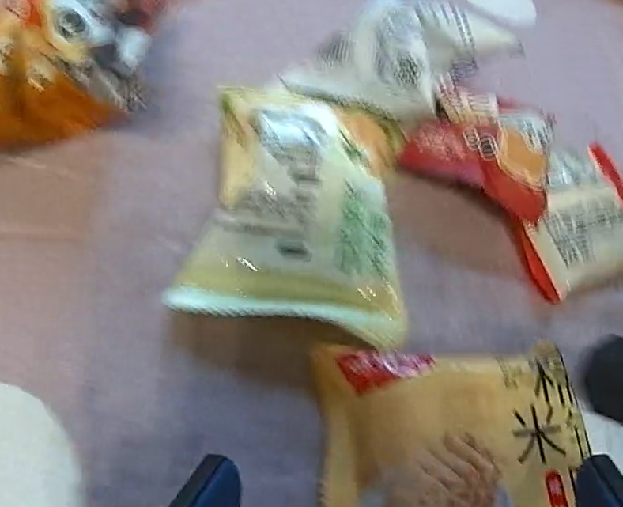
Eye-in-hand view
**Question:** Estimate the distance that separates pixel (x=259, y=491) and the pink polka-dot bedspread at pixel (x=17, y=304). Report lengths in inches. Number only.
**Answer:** 3.8

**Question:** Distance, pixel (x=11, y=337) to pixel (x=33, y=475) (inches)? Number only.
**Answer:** 1.7

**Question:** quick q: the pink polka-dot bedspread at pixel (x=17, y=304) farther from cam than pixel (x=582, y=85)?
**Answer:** Nope.

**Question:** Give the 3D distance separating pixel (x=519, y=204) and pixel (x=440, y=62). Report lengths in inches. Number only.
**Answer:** 2.5

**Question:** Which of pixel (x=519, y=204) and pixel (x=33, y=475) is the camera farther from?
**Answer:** pixel (x=519, y=204)

